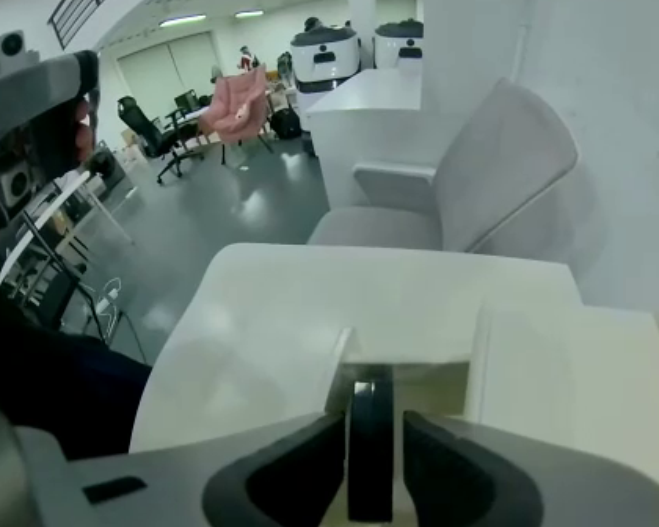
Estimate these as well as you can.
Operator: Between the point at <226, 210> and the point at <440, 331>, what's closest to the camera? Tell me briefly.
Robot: The point at <440, 331>, it seems.
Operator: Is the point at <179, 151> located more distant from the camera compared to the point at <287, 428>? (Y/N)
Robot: Y
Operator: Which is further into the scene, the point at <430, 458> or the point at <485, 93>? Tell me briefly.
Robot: Probably the point at <485, 93>.
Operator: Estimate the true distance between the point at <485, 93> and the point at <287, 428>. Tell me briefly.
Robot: Looks like 799 mm.
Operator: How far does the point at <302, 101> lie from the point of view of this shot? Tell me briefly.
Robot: The camera is 1964 mm from the point at <302, 101>.
